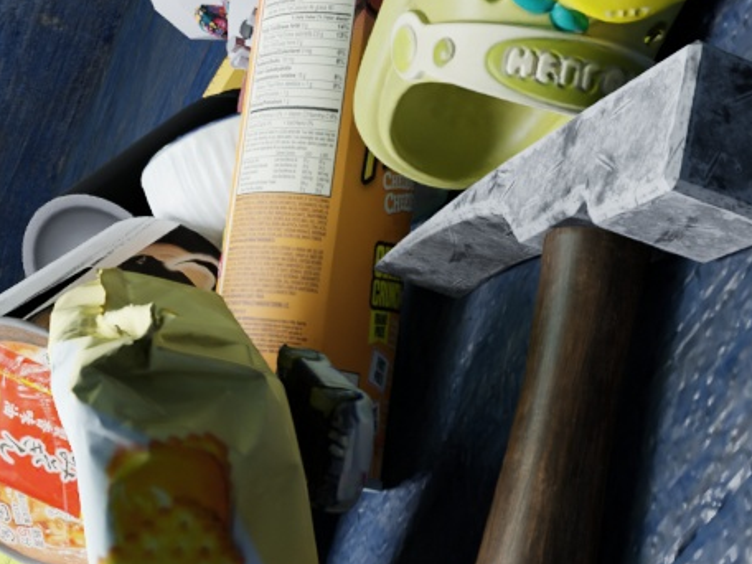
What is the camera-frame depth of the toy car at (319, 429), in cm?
50.3
